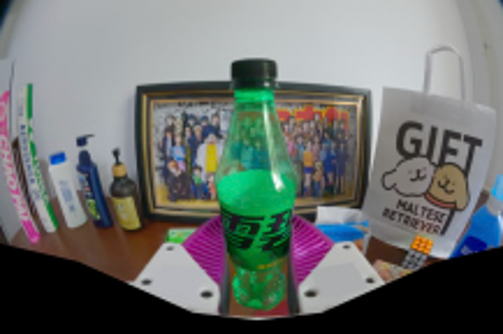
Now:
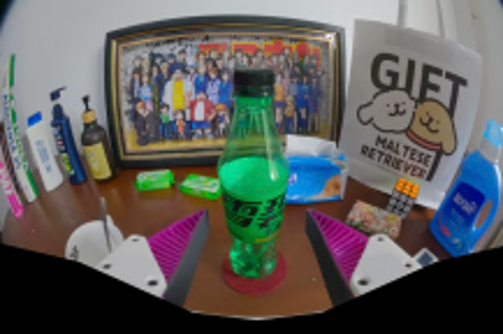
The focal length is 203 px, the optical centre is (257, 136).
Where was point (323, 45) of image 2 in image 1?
[351, 108]
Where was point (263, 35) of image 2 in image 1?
[295, 102]
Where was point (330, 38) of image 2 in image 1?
[357, 101]
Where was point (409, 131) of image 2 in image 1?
[427, 193]
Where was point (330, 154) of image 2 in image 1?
[355, 221]
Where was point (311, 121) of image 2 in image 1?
[337, 184]
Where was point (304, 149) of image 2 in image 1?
[332, 218]
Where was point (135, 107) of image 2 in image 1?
[167, 165]
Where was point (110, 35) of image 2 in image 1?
[140, 89]
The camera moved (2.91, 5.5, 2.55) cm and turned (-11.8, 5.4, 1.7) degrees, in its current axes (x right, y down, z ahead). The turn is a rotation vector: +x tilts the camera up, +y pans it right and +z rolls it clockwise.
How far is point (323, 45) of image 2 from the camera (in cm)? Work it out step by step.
Same point in image 1: (351, 108)
Lens distortion: too large to triangulate
Depth ≈ 48.2 cm
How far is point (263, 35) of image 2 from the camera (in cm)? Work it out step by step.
Same point in image 1: (295, 102)
Lens distortion: too large to triangulate
Depth ≈ 45.0 cm
